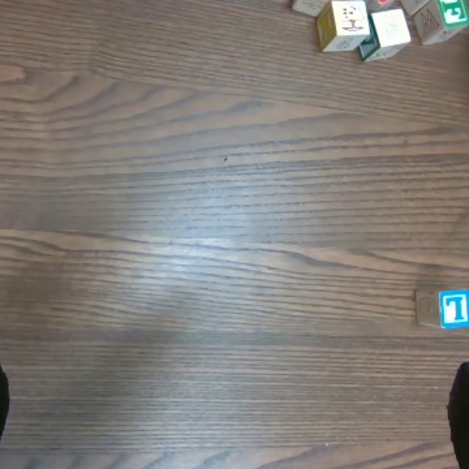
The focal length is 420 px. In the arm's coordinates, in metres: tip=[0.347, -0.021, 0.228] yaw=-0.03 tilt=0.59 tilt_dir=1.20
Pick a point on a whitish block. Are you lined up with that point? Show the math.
Whitish block: at (343, 25)
Going straight down, the gripper lands at: (152, 306)
Offset right in the image ≈ 0.144 m
Offset up in the image ≈ 0.227 m
Image right, in the arm's axes = (cos(yaw), sin(yaw)) = (cos(-0.03), sin(-0.03)) = (1.000, -0.030)
Image up, in the arm's axes = (-sin(yaw), cos(yaw)) = (0.030, 1.000)
Move = offset right × image right + offset up × image up = 0.144 × (1.000, -0.030) + 0.227 × (0.030, 1.000) = (0.151, 0.223) m
Goal = tip + move = (0.347, -0.021) + (0.151, 0.223) = (0.498, 0.202) m
Distance to move = √(0.151² + 0.223²) = 0.269 m
Lined up (within 0.02 m)? 0.269 ≥ 0.02, so no
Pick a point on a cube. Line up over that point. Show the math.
Cube: at (390, 38)
Going straight down, the gripper lands at: (152, 306)
Offset right in the image ≈ 0.186 m
Offset up in the image ≈ 0.223 m
Image right, in the arm's axes = (cos(yaw), sin(yaw)) = (cos(-0.03), sin(-0.03)) = (1.000, -0.030)
Image up, in the arm's axes = (-sin(yaw), cos(yaw)) = (0.030, 1.000)
Move = offset right × image right + offset up × image up = 0.186 × (1.000, -0.030) + 0.223 × (0.030, 1.000) = (0.193, 0.217) m
Goal = tip + move = (0.347, -0.021) + (0.193, 0.217) = (0.540, 0.196) m
Distance to move = √(0.193² + 0.217²) = 0.290 m
Already lined up (within 0.02 m)? 0.290 ≥ 0.02, so no
